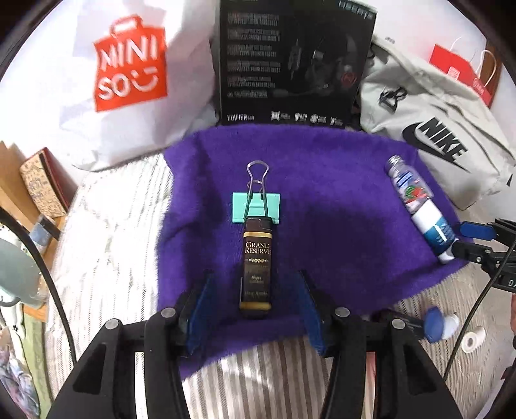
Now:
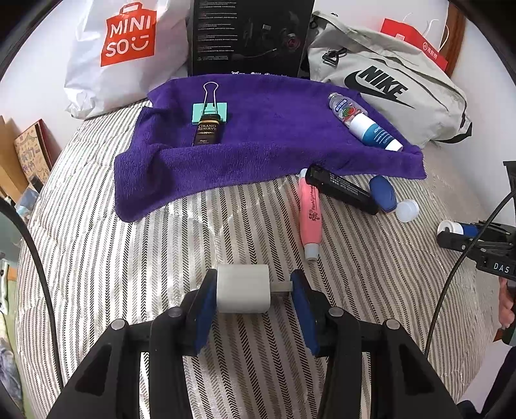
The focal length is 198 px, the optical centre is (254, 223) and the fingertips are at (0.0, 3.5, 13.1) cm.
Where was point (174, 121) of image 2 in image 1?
[206, 216]
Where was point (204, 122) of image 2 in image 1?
[253, 236]
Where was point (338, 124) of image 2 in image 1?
[399, 206]
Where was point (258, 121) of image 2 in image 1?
[313, 207]
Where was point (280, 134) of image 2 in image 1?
[340, 236]
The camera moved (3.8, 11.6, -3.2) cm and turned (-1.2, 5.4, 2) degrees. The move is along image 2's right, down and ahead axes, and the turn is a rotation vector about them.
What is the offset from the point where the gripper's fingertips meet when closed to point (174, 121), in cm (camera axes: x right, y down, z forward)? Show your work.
Same point in image 1: (206, 216)
Lens distortion: too large to triangulate
Estimated depth: about 19.0 cm
Right of the camera: about -9.2 cm
Down from the camera: about -11.7 cm
From the fingertips = (right, down, depth) - fingertips = (-9.2, -11.7, 19.0) - (0.0, 3.5, 13.1) = (-9.2, -15.2, 5.9) cm
Between the fingers? no
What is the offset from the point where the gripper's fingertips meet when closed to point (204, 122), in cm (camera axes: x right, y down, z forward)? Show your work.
Same point in image 1: (253, 236)
Lens distortion: too large to triangulate
Estimated depth: about 18.8 cm
Right of the camera: about -5.4 cm
Down from the camera: about -10.9 cm
From the fingertips = (right, down, depth) - fingertips = (-5.4, -10.9, 18.8) - (0.0, 3.5, 13.1) = (-5.4, -14.4, 5.7) cm
Between the fingers? no
